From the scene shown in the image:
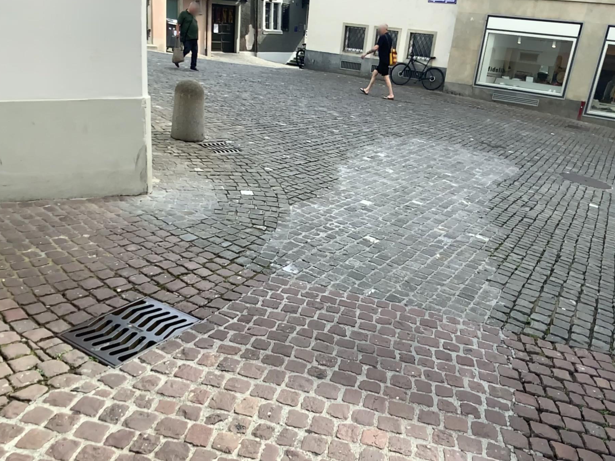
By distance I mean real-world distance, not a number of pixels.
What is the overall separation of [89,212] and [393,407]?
2.59 metres

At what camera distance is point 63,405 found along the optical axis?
197 cm

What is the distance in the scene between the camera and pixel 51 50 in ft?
11.7

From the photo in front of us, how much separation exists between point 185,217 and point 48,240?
1016 mm

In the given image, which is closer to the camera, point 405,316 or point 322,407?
point 322,407

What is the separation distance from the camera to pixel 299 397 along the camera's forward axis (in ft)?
7.23

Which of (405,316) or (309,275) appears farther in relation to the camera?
(309,275)

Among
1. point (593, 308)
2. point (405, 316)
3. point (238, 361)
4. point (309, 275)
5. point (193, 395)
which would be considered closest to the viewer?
point (193, 395)

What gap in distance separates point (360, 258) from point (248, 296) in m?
1.09

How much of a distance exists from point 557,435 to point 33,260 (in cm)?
276

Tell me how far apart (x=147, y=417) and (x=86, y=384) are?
1.04ft

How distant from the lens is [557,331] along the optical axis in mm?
3236

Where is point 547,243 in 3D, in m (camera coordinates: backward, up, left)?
(-4.94, -0.12, -2.20)

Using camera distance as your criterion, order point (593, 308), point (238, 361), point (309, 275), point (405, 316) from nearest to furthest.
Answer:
point (238, 361) → point (405, 316) → point (309, 275) → point (593, 308)

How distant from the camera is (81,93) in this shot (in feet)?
12.4

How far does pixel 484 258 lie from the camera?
4.25 meters

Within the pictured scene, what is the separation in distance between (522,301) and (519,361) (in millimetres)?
882

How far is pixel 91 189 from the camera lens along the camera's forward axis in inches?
159

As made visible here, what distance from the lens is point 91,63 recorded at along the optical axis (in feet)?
12.3

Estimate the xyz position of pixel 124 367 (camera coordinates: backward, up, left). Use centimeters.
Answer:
(-225, -57, 77)

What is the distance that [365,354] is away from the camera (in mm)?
2607

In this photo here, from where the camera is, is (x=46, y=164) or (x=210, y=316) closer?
(x=210, y=316)

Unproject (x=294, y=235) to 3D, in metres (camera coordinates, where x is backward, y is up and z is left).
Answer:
(-4.04, -0.04, 0.10)
